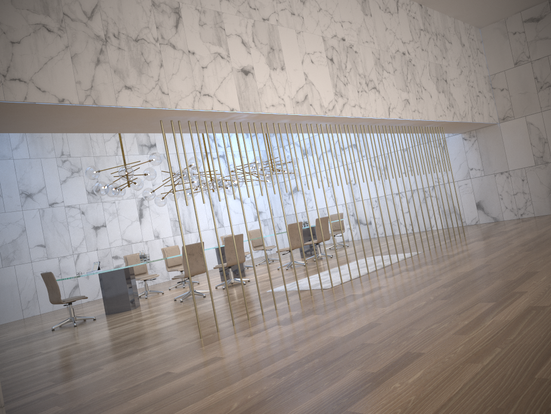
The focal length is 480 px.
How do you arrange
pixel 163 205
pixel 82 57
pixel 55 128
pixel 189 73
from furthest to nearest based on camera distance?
pixel 163 205 > pixel 189 73 > pixel 55 128 > pixel 82 57

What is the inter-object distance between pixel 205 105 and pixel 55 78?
65.4 inches

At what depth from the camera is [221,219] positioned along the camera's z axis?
15.6 meters

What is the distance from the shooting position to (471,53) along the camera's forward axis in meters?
11.7

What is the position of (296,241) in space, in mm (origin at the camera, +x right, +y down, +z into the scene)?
(469, 786, 10805)

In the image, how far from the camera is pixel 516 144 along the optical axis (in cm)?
1205

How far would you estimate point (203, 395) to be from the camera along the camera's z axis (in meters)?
3.35

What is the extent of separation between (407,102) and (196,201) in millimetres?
8067

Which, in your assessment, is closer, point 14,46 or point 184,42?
point 14,46

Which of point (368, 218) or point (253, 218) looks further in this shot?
point (253, 218)

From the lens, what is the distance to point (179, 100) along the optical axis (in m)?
5.20

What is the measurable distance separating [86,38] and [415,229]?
11605 mm

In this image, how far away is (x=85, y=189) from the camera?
41.3ft

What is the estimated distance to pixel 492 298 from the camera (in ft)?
14.8

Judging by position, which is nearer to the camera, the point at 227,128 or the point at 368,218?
the point at 227,128

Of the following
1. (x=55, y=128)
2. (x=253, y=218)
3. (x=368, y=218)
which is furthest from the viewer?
(x=253, y=218)

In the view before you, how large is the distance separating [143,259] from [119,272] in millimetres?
700

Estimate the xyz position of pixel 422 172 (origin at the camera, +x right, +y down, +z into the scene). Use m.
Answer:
(4.27, -1.01, 13.89)

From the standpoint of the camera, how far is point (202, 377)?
3.79 meters

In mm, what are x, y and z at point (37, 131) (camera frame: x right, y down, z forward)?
(-2501, -788, 5012)

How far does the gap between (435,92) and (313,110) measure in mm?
4180

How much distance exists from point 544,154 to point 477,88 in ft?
7.60

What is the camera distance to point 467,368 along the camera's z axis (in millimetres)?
2924
